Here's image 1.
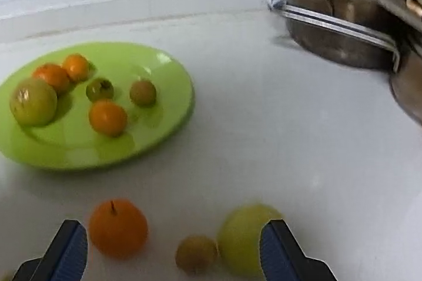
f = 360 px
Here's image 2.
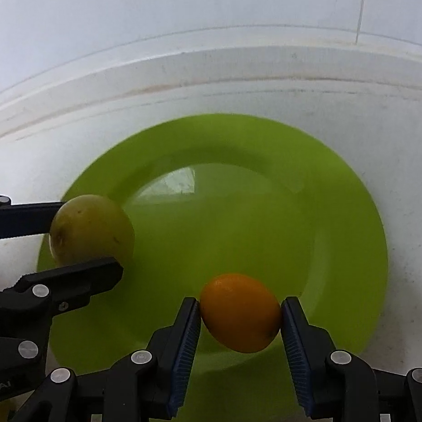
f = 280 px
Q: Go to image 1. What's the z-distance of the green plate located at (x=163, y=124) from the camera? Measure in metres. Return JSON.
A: {"answer_m": 0.328}
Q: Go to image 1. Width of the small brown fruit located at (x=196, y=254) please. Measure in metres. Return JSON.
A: {"answer_m": 0.028}
